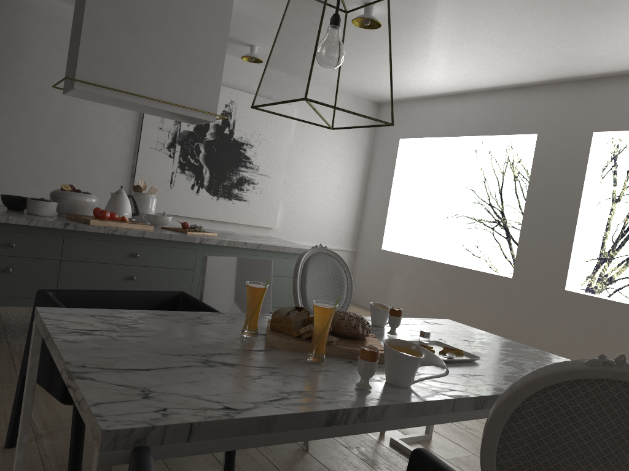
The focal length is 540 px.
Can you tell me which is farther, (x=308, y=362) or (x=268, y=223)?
(x=268, y=223)

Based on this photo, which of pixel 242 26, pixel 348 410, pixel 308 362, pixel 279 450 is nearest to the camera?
pixel 348 410

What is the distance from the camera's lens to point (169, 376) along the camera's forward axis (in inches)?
47.2

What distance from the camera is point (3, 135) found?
14.4ft

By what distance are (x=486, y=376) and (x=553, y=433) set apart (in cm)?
65

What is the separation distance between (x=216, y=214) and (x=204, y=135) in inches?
30.7

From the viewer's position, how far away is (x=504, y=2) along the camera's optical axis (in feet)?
10.5

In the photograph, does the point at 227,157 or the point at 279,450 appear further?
the point at 227,157

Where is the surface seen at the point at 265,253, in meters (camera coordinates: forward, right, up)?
(3.72, -0.34, -0.12)

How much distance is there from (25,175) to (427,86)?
12.2ft

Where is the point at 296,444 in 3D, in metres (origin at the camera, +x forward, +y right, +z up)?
(2.31, -0.07, -0.89)

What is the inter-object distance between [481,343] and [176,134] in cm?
383

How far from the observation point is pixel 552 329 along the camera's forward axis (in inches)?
172

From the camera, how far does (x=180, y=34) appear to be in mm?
3494

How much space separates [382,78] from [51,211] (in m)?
3.40

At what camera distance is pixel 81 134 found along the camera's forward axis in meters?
4.71

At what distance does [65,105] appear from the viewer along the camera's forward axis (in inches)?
182

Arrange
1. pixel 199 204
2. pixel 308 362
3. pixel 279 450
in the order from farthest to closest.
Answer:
1. pixel 199 204
2. pixel 279 450
3. pixel 308 362

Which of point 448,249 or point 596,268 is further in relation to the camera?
point 448,249

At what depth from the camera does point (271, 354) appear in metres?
1.50

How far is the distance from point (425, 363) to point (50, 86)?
4.30 metres

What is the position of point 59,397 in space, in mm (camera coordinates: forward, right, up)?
(1608, -753, -480)

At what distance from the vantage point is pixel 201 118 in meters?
3.64
